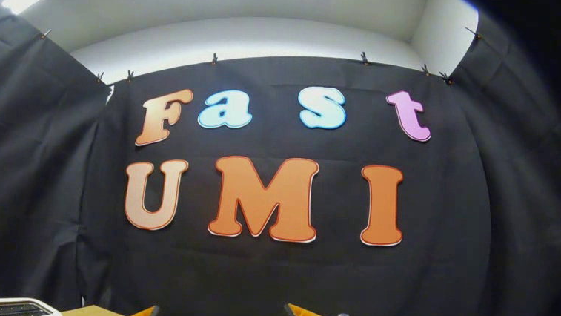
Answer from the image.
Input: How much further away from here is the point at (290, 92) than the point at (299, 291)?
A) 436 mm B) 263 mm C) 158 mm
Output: A)
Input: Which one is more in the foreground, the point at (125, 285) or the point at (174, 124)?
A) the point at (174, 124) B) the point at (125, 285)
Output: B)
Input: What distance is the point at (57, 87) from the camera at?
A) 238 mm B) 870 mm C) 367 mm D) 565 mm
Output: B)
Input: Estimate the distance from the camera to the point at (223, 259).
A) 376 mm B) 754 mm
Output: B)
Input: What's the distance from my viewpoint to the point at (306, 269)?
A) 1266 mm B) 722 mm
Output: B)
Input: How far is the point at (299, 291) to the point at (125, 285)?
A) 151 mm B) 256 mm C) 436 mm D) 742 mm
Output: D)
